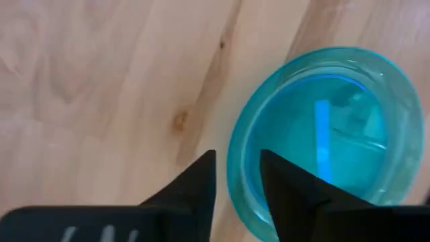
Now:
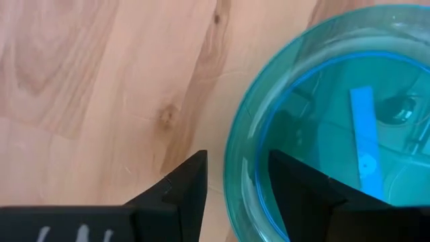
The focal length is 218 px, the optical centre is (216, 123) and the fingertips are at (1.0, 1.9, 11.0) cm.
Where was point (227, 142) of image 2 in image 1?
[230, 143]
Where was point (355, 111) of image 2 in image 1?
[315, 118]
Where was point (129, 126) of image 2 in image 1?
[150, 128]
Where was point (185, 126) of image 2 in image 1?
[194, 128]
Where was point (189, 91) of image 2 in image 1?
[198, 101]
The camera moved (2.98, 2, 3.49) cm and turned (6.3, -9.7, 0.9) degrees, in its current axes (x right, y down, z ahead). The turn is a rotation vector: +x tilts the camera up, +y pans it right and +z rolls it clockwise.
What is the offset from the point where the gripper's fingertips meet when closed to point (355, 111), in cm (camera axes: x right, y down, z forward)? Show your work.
Same point in image 1: (315, 118)
Lens distortion: small
Without the rotation = (315, 118) rotated by (-6.3, 9.7, -0.9) degrees = (364, 141)
Parallax in y = 141 - 111 = 30 px
Pixels from centre = 141 - 123 = 18 px
Depth = (focal length · move down - pixels from centre · move ahead) / parallax = (218 · 2 - 18 · 3.49) / 30 = (436 - 62.82) / 30 = 373.18 / 30 = 12.4 cm
Right of the camera = (x - centre x) · depth / focal length = (355 - 216) · 12.4 / 218 = 7.9 cm
Down from the camera = (y - centre y) · depth / focal length = (111 - 123) · 12.4 / 218 = -0.7 cm
From the fingertips = (right, down, depth) - fingertips = (7.9, -0.7, 12.4) - (1.0, 1.9, 11.0) = (6.9, -2.6, 1.4) cm
Between the fingers? no
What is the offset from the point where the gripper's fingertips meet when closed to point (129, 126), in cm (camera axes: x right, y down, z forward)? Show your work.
Same point in image 1: (150, 128)
Lens distortion: small
Without the rotation = (150, 128) rotated by (-6.3, 9.7, -0.9) degrees = (189, 152)
Parallax in x = 189 - 129 = 60 px
Pixels from centre = 189 - 216 = -27 px
Depth = (focal length · move right - pixels from centre · move ahead) / parallax = (218 · 2.98 - (-27) · 3.49) / 60 = (649.64 - (-94.23)) / 60 = 743.87 / 60 = 12.4 cm
Right of the camera = (x - centre x) · depth / focal length = (129 - 216) · 12.4 / 218 = -4.9 cm
Down from the camera = (y - centre y) · depth / focal length = (126 - 123) · 12.4 / 218 = 0.2 cm
From the fingertips = (right, down, depth) - fingertips = (-4.9, 0.2, 12.4) - (1.0, 1.9, 11.0) = (-5.9, -1.7, 1.4) cm
Between the fingers? no
